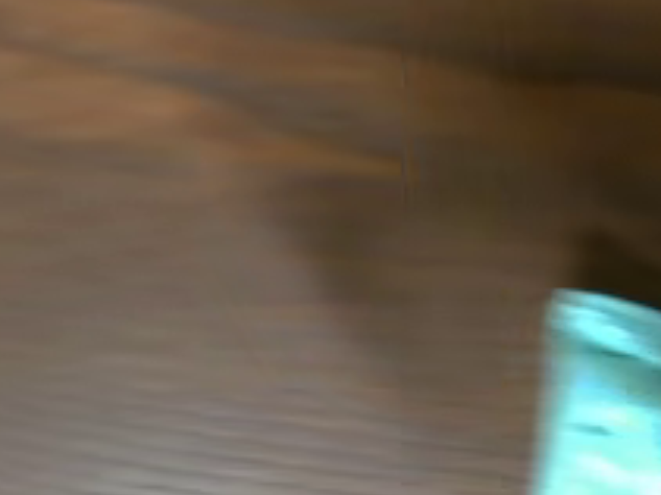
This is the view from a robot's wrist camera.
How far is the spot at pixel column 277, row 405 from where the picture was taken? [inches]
7.8 inches
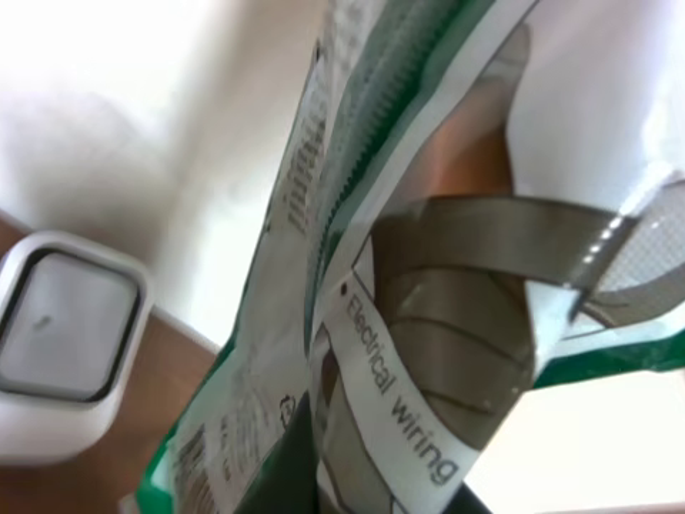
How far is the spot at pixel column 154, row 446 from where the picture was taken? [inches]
14.5 inches
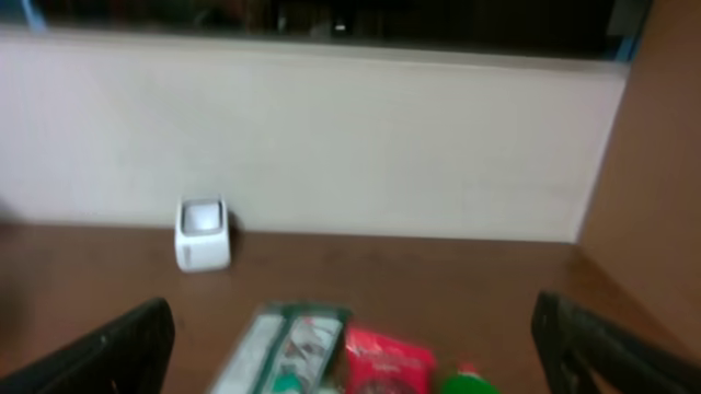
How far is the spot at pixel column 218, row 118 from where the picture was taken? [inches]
25.9 inches
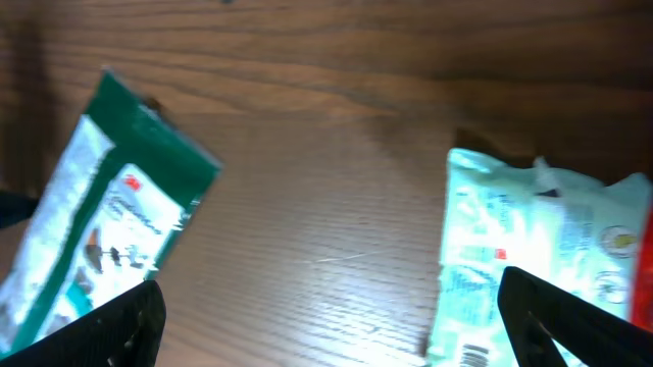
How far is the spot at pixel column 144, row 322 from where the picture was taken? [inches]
3.4 inches
